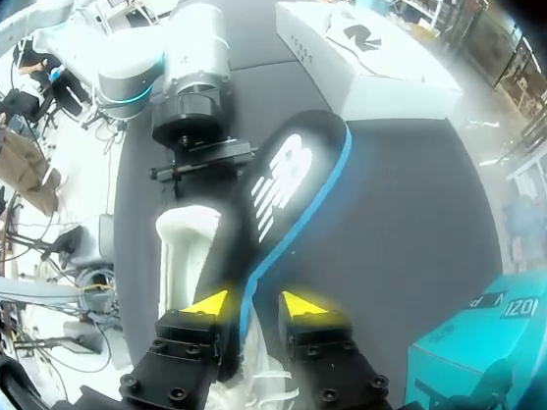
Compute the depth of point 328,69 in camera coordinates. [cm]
around 26.3cm
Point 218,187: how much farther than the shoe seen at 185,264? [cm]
around 9.3cm
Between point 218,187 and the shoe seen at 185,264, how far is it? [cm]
around 12.3cm
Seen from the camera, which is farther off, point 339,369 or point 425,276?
point 425,276
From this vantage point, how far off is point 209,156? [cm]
around 22.0cm
